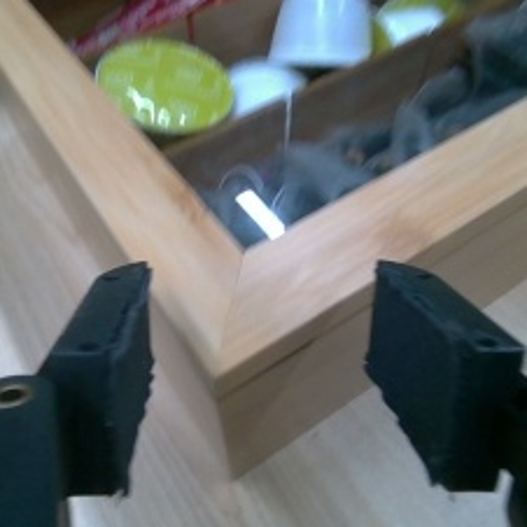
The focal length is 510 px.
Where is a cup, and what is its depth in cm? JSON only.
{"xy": [322, 26], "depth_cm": 21.0}
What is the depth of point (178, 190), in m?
0.12
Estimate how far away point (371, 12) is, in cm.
22.1
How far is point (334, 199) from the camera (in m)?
0.16
